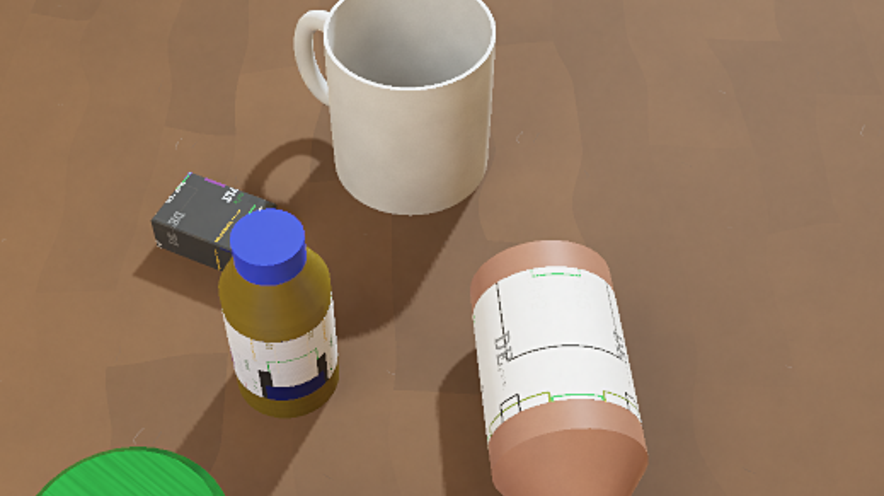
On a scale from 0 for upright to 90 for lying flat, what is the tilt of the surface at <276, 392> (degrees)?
0
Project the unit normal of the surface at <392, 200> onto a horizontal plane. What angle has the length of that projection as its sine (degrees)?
89
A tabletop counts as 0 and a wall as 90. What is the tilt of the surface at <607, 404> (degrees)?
27
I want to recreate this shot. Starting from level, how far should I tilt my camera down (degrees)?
50
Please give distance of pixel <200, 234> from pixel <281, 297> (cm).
11.5
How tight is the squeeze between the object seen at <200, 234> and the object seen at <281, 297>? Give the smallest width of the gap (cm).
3.8
